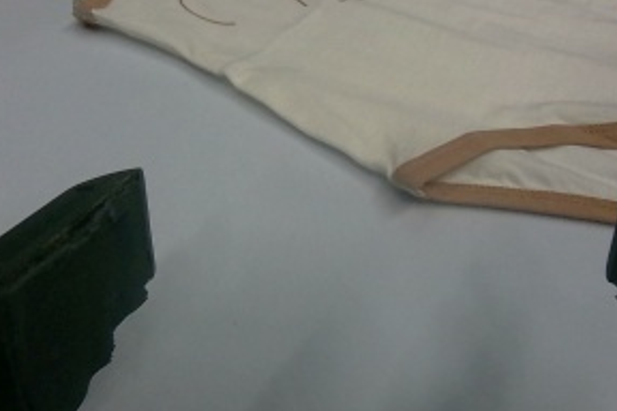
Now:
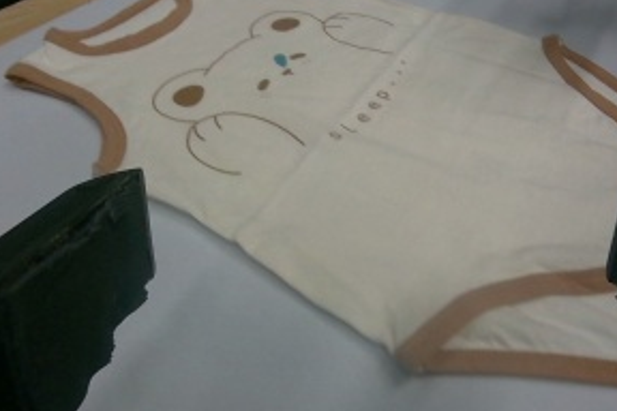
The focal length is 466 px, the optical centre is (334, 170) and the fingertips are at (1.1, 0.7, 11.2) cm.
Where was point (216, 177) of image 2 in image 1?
[208, 25]
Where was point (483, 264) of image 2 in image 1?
[496, 112]
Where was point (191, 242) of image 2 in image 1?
[177, 76]
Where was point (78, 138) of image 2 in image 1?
out of view
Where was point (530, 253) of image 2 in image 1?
[549, 107]
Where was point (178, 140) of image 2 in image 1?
out of view
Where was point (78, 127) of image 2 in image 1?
out of view
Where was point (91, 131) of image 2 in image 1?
out of view
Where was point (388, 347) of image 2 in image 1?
[387, 169]
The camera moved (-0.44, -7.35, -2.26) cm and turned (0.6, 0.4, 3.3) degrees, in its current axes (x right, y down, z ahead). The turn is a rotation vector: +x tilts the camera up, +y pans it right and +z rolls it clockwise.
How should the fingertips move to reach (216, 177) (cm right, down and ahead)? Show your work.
In image 1: (208, 25)
Lens distortion: small
Without the rotation = (208, 25) rotated by (-0.6, -0.4, -3.3) degrees = (197, 38)
Disparity in y = 38 - 177 = -139 px
Pixels from centre = 38 - 170 = -132 px
Depth = (focal length * move down - pixels from centre * move ahead) / disparity = (466 * (-7.35) - (-132) * (-2.26)) / (-139) = (-3425.1 - 298.32) / (-139) = -3723.42 / (-139) = 26.8 cm
Right of the camera = (x - centre x) * depth / focal length = (216 - 334) * 26.8 / 466 = -6.8 cm
Down from the camera = (y - centre y) * depth / focal length = (177 - 170) * 26.8 / 466 = 0.4 cm
Offset = (right, down, depth) - fingertips = (-6.8, 0.4, 26.8) - (1.1, 0.7, 11.2) = (-7.9, -0.3, 15.6) cm
Would closing now pinch that exact spot? no
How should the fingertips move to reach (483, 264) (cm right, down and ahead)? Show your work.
In image 1: (496, 112)
Lens distortion: small
Without the rotation = (496, 112) rotated by (-0.6, -0.4, -3.3) degrees = (489, 108)
Disparity in y = 108 - 264 = -156 px
Pixels from centre = 108 - 170 = -62 px
Depth = (focal length * move down - pixels from centre * move ahead) / disparity = (466 * (-7.35) - (-62) * (-2.26)) / (-156) = (-3425.1 - 140.12) / (-156) = -3565.22 / (-156) = 22.9 cm
Right of the camera = (x - centre x) * depth / focal length = (483 - 334) * 22.9 / 466 = 7.3 cm
Down from the camera = (y - centre y) * depth / focal length = (264 - 170) * 22.9 / 466 = 4.6 cm
Offset = (right, down, depth) - fingertips = (7.3, 4.6, 22.9) - (1.1, 0.7, 11.2) = (6.2, 3.9, 11.7) cm
Would closing now pinch that exact spot? no
